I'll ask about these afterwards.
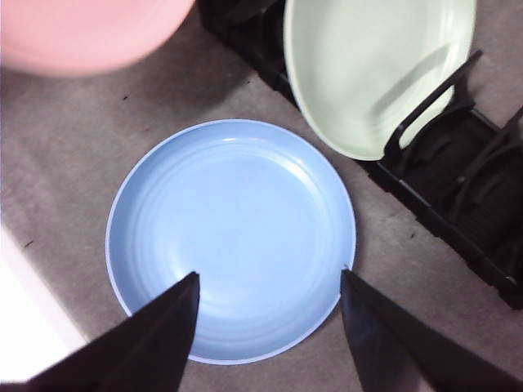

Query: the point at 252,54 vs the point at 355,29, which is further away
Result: The point at 252,54.
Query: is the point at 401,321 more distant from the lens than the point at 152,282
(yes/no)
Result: No.
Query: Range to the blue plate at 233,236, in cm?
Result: About 31.7 cm.
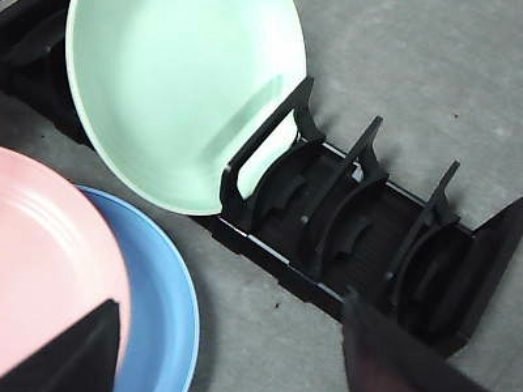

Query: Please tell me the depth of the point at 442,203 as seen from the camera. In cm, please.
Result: About 41.6 cm.
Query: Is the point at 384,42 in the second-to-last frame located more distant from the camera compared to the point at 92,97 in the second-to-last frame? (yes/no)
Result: No.
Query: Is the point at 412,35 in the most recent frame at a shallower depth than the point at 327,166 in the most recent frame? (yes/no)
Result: No.
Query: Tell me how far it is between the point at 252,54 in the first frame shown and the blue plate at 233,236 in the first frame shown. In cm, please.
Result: About 17.9 cm.
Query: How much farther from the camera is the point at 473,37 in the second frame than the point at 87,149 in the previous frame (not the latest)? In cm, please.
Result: 22.6 cm.
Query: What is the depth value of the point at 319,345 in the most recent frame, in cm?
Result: About 39.0 cm.
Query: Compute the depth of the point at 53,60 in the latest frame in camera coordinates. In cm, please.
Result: About 39.5 cm.
